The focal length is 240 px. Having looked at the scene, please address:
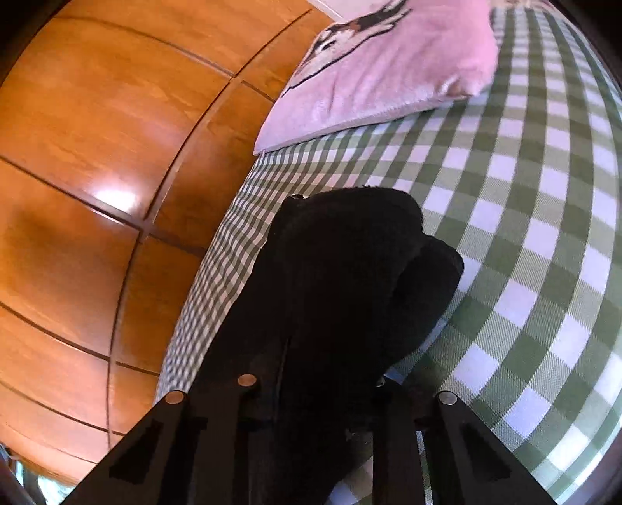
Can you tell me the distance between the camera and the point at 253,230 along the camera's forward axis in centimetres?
27.8

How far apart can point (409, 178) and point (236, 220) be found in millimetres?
280

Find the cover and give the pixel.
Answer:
[524,232]

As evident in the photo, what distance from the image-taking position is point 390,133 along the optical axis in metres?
0.152

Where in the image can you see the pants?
(342, 272)

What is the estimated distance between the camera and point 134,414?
1.583 feet

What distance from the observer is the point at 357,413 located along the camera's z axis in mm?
71

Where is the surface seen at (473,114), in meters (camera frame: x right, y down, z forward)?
(0.106, -0.099, 0.098)

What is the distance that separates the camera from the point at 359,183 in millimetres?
159

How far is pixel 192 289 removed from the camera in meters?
0.412

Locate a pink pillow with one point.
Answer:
(388, 65)

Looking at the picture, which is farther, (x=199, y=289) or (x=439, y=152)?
(x=199, y=289)

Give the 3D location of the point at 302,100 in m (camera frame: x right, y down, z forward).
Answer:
(-0.005, -0.194, 0.220)

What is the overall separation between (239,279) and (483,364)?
239 millimetres

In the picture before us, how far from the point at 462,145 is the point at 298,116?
192mm

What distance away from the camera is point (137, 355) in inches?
17.66

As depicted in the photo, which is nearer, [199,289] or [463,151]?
[463,151]

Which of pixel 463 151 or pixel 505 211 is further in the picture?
pixel 463 151

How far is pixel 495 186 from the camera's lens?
3.22 inches

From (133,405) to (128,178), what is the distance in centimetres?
62.4
